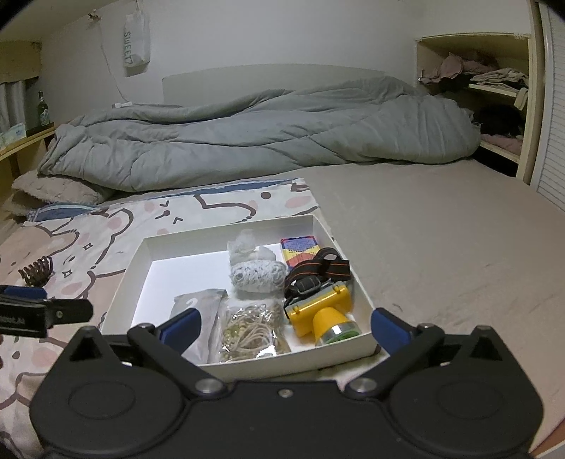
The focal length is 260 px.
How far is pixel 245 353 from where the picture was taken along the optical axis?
0.852 ft

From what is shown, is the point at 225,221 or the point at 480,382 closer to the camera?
the point at 480,382

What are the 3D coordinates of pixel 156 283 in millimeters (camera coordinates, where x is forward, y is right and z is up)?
(396, -219, -64)

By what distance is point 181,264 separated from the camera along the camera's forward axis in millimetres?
439

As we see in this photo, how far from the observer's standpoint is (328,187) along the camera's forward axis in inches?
27.93

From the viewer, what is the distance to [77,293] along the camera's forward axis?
369 mm

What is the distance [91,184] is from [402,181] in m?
1.06

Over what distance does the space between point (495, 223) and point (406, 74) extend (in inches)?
45.67

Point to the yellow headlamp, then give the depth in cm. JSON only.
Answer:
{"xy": [323, 313], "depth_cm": 27.5}

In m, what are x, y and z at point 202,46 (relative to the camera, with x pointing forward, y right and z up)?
(0.984, -0.429, 0.991)

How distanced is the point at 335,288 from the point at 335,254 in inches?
2.80

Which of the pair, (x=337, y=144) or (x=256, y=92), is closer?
(x=337, y=144)

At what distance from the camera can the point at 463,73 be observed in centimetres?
88.1

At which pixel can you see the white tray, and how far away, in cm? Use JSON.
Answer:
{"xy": [136, 258], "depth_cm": 38.7}

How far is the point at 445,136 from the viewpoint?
85.3cm

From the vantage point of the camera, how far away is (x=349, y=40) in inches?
41.45

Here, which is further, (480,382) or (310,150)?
(310,150)

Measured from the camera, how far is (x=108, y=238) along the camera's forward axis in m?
0.52

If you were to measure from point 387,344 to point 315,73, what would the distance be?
54.29 inches
